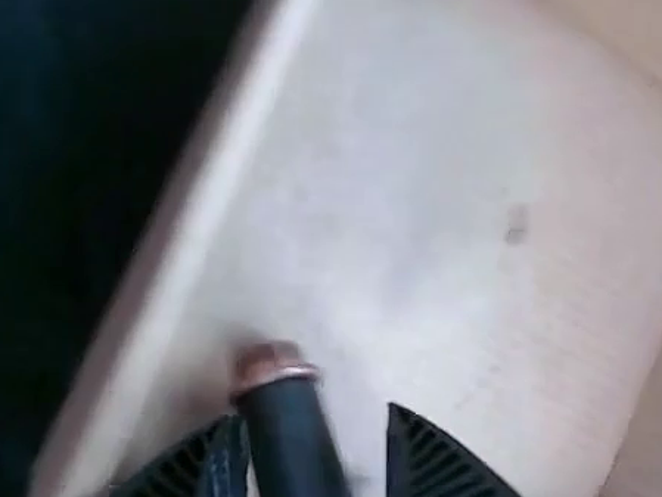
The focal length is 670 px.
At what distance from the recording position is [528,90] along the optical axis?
193mm

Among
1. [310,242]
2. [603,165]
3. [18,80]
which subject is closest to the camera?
[18,80]

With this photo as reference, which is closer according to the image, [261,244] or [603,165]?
[261,244]

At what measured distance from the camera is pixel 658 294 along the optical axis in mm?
233

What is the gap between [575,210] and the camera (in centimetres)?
21.0

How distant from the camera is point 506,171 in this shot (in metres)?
0.196

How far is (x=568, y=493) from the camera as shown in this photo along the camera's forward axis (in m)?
0.234

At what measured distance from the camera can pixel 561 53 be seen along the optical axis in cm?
19.6

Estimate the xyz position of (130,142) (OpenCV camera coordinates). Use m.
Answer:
(-0.047, -0.025, 0.155)

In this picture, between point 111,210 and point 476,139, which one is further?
point 476,139

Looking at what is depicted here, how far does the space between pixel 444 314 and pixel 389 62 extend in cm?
7.4

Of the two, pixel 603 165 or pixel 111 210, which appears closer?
pixel 111 210

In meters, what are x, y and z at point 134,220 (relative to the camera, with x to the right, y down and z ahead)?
(-0.047, -0.007, 0.159)

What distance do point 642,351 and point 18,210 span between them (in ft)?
0.662

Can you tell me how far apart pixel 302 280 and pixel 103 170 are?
0.057m

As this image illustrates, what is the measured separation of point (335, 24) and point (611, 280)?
0.412ft

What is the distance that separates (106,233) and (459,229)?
9.7 cm

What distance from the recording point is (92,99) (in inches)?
5.87

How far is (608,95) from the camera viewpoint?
20.6cm

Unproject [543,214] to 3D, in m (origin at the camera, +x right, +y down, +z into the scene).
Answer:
(0.064, -0.010, 0.205)

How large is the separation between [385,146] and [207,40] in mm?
53

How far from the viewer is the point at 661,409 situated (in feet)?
0.715

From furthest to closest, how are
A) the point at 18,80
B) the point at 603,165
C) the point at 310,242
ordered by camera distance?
the point at 603,165
the point at 310,242
the point at 18,80
